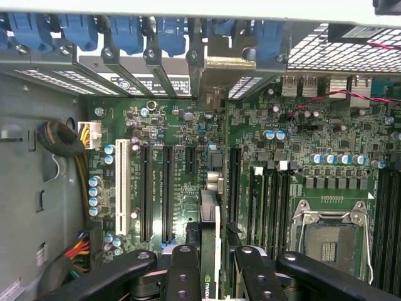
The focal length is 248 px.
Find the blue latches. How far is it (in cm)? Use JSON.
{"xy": [80, 31], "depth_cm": 10.3}
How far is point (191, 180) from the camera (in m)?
0.23
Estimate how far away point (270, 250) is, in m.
0.24
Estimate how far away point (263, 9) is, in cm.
7.6
